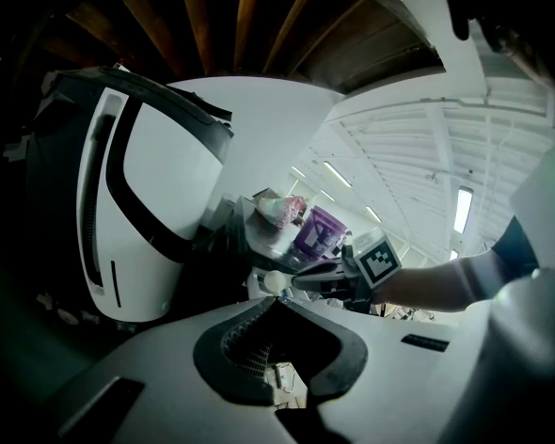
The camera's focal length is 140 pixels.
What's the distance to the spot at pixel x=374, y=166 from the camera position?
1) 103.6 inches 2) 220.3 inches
1
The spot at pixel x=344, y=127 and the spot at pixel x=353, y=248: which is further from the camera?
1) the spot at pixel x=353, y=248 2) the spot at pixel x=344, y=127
2
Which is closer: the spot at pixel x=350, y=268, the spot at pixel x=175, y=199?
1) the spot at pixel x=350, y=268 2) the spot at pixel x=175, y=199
1
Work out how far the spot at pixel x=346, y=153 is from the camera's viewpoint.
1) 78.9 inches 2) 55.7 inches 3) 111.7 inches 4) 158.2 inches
3
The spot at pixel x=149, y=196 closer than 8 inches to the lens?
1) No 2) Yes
1
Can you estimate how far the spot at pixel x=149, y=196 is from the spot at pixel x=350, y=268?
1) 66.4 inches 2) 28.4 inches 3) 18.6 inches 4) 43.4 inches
3
